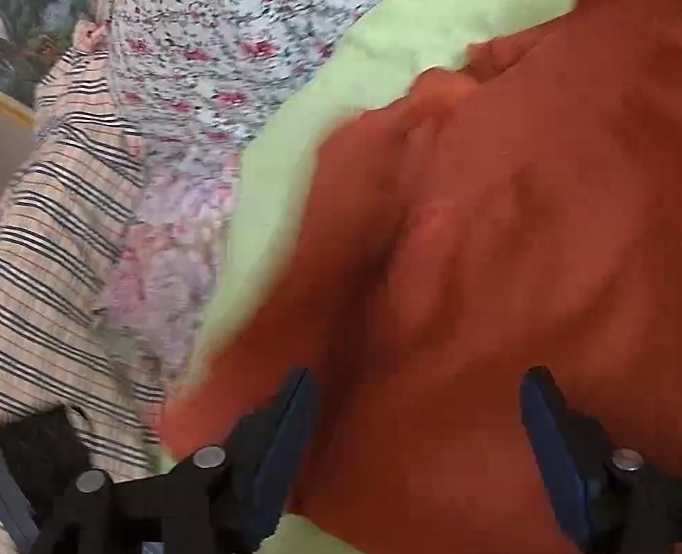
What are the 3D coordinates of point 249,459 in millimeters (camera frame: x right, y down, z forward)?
(-20, 37, 83)

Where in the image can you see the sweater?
[666,237]

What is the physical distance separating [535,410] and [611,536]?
1.61 inches

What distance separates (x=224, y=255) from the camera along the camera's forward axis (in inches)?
27.68

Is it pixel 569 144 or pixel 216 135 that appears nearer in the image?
pixel 569 144

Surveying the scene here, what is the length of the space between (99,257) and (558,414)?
0.823 m

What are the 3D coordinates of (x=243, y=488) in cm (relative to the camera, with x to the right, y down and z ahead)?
(-2.1, 4.1, 7.7)

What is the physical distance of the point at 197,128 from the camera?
675mm

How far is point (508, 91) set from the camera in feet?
0.643

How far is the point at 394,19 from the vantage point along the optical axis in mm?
340

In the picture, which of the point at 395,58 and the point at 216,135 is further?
the point at 216,135

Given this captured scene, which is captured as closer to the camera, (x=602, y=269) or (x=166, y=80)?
(x=602, y=269)

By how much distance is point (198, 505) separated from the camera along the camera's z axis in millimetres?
70

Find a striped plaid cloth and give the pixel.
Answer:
(31, 293)

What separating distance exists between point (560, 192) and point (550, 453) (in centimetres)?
11.2

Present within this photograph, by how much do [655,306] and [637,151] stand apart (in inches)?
2.30

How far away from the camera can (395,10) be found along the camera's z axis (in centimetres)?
33.8

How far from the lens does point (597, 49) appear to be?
13.9 centimetres

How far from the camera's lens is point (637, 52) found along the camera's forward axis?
0.118 m
